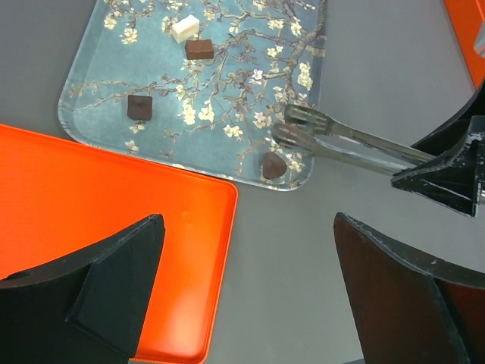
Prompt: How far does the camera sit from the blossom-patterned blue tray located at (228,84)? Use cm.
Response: 39.3 cm

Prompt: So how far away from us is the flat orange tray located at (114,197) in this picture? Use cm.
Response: 32.5 cm

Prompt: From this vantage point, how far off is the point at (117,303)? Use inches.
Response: 3.9 in

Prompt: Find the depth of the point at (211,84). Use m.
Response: 0.386 m

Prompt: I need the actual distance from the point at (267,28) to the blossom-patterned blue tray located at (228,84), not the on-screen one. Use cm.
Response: 11.7 cm

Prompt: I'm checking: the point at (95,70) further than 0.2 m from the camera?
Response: yep

